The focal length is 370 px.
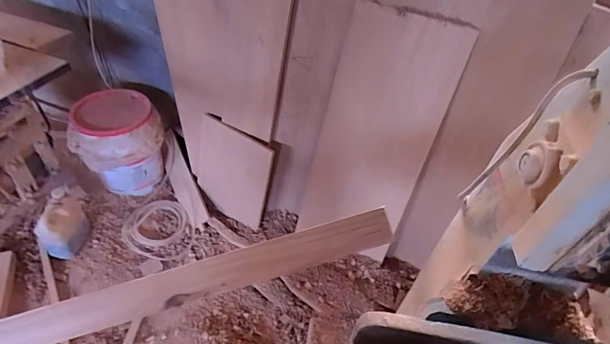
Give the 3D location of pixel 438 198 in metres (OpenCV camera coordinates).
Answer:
(0.517, 0.101, 1.447)

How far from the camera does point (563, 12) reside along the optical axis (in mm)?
940

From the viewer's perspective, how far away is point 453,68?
114.4cm

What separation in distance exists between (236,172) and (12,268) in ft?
2.965

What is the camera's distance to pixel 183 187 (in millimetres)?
1773

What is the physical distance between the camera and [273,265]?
0.389m

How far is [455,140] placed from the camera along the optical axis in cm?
129.3

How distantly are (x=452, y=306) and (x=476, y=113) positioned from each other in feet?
2.538

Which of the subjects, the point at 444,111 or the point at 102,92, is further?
the point at 102,92

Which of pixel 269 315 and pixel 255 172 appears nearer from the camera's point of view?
pixel 269 315

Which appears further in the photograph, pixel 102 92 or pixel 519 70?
pixel 102 92

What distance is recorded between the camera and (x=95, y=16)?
165.9cm

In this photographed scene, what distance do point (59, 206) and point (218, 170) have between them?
1.996 ft

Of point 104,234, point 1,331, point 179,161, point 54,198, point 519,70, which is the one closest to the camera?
point 1,331

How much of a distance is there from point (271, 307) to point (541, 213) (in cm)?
115.3

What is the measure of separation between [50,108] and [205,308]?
1.576 meters

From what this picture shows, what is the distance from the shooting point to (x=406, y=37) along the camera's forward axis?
114.8 centimetres

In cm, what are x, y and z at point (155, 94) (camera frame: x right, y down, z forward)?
(-72.1, -37.5, 180.0)

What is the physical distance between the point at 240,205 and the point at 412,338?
1241mm

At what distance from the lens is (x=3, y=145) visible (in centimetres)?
134.6

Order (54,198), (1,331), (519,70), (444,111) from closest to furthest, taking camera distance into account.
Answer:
1. (1,331)
2. (519,70)
3. (444,111)
4. (54,198)

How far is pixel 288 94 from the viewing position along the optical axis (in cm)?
135.1

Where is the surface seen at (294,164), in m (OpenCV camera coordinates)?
(-0.044, -0.030, 1.515)
